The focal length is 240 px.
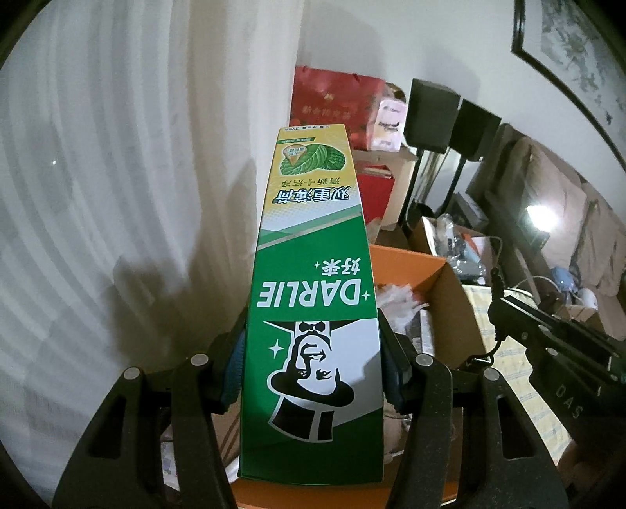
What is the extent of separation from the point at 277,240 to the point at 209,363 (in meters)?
0.064

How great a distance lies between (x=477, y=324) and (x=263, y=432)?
252 mm

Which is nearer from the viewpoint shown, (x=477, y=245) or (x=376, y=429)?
(x=376, y=429)

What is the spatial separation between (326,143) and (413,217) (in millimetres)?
837

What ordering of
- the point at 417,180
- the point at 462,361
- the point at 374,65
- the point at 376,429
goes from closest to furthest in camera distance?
the point at 376,429
the point at 462,361
the point at 374,65
the point at 417,180

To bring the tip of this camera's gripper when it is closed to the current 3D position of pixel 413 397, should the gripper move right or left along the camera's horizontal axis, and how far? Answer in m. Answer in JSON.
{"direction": "right", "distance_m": 0.033}

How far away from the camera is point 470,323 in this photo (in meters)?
0.223

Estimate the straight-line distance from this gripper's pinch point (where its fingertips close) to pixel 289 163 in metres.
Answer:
0.096

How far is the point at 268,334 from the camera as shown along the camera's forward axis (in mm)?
86

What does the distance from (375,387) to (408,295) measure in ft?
0.781

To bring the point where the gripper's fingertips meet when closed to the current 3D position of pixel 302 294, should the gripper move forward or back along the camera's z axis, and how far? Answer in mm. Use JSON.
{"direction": "back", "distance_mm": 36}

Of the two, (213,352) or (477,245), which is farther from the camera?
(477,245)

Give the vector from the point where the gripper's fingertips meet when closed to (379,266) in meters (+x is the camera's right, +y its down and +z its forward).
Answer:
(0.093, -0.019, 0.176)

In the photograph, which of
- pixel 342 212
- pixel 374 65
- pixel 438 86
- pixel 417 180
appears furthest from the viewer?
pixel 417 180

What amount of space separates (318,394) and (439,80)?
114.4 centimetres

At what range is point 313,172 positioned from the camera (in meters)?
0.140

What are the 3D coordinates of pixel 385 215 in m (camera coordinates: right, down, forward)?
(0.240, -0.124, 0.722)

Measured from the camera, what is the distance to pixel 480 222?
79.1cm

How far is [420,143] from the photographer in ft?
2.125

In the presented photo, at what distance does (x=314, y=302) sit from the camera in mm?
92

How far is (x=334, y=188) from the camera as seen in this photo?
0.427 feet

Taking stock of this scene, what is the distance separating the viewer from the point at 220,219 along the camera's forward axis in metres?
0.283

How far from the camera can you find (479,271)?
22.95 inches

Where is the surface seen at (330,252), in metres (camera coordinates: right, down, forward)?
(0.010, -0.001, 0.106)

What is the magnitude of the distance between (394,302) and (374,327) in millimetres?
206

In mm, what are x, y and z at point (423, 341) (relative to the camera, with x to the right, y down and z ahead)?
(139, 106, 255)

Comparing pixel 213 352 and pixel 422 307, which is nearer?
pixel 213 352
